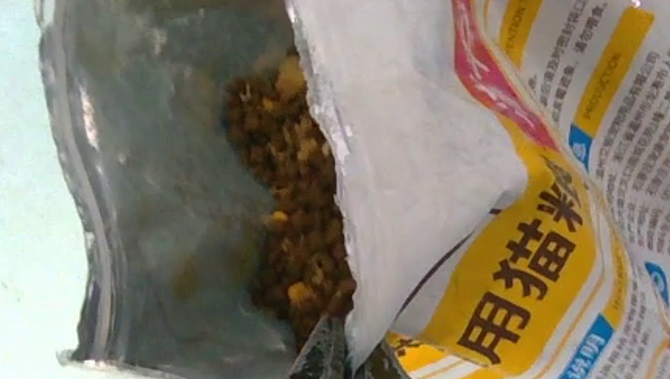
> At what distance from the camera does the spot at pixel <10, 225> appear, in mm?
~397 millimetres
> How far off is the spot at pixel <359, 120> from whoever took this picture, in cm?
~13.2 centimetres
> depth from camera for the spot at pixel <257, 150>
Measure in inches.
~11.5 inches
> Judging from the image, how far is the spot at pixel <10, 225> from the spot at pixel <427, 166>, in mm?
~337 millimetres
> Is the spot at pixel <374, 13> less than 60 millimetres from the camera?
no
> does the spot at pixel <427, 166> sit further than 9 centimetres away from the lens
yes
